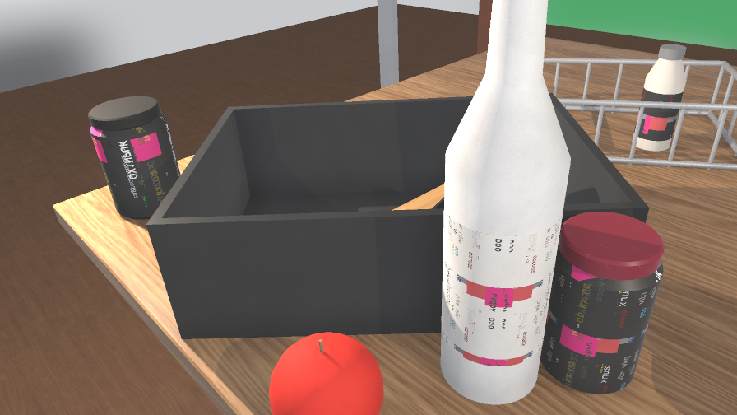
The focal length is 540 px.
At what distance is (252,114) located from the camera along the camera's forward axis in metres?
0.632

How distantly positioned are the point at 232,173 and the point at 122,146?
0.124 meters

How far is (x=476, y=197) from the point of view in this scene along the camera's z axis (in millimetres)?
317

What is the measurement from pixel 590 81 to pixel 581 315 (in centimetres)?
76.6

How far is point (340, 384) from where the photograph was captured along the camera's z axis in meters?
0.338

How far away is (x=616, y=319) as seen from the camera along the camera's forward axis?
0.357 metres

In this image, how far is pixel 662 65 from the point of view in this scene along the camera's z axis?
70.1 cm

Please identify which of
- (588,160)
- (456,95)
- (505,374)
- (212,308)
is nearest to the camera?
(505,374)

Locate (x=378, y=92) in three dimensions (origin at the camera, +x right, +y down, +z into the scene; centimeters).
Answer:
(2.0, -21.8, 102.1)

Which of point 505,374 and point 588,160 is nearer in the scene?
point 505,374

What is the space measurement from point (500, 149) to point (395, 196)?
368 millimetres

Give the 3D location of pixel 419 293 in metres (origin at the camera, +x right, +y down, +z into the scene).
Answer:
(0.042, 0.071, 0.443)

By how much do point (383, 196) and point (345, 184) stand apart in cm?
5.1

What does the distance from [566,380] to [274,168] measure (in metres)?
0.416

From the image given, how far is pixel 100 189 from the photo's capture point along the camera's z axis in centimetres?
73.2

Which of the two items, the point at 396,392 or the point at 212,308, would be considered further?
the point at 212,308

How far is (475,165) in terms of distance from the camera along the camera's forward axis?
312 millimetres

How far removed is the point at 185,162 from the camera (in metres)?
0.794

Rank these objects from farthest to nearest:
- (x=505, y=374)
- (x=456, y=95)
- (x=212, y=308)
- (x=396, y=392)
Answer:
(x=456, y=95)
(x=212, y=308)
(x=396, y=392)
(x=505, y=374)

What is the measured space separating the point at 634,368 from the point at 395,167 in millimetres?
356

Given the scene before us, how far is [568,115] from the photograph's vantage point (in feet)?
1.833

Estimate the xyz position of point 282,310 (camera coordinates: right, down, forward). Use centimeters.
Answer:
(-7.3, 8.7, 45.5)

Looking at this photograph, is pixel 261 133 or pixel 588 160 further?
pixel 261 133
